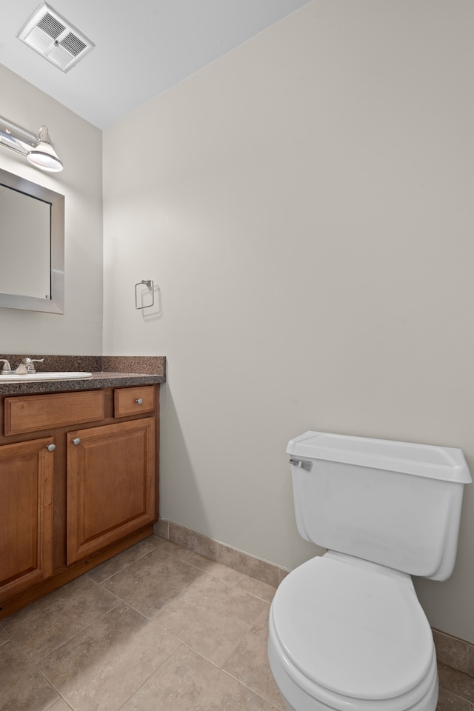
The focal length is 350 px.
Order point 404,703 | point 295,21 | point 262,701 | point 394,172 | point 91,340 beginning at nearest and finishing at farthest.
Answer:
point 404,703 → point 262,701 → point 394,172 → point 295,21 → point 91,340

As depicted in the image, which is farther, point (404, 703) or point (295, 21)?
point (295, 21)

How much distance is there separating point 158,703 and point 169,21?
2576mm

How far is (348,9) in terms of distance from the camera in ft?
4.48

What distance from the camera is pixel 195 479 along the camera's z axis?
5.95ft

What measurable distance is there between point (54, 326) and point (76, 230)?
2.04 ft

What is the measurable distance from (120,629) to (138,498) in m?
0.61

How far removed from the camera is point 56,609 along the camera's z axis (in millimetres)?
1401

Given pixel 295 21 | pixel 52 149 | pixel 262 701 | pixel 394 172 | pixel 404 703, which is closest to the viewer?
pixel 404 703

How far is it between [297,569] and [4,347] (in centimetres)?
171

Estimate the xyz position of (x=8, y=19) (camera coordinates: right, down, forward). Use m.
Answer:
(-1.01, -1.48, 1.53)

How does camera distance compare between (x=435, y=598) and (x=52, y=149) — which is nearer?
(x=435, y=598)

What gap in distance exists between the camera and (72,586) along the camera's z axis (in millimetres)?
1538

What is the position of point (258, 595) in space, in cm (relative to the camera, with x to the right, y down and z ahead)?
(9, 104, 149)

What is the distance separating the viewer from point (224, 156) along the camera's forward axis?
67.1 inches

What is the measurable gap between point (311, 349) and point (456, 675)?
3.91 ft

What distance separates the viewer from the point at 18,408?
1.32 meters

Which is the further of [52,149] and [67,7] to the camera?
[52,149]

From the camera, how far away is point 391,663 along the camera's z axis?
2.30ft

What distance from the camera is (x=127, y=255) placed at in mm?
2135

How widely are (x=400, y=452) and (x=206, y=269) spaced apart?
47.5 inches

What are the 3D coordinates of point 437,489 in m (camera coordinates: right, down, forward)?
(0.58, 0.39, 0.99)

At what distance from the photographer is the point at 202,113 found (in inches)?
70.4
